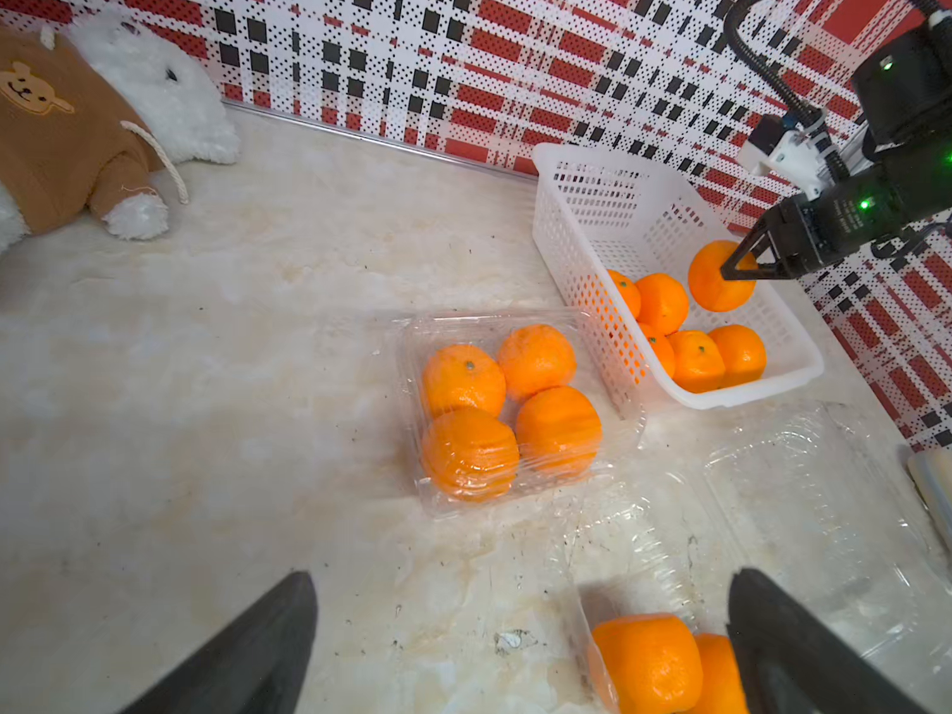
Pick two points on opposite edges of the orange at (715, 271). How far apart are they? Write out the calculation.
Real span ≈ 7.5 cm
Edges: (704, 246), (732, 309)
Apparent span = √((732 - 704)² + (309 - 246)²) = 69 px
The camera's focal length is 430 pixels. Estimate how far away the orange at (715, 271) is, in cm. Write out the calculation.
Distance from the camera = focal length × real span / apparent span = 430 × 7.5 / 69 = 46.7 cm
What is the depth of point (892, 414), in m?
0.714
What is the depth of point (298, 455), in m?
0.319
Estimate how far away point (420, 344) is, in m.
0.414
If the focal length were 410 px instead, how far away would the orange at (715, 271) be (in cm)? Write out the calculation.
Distance from the camera = focal length × real span / apparent span = 410 × 7.5 / 69 = 44.6 cm
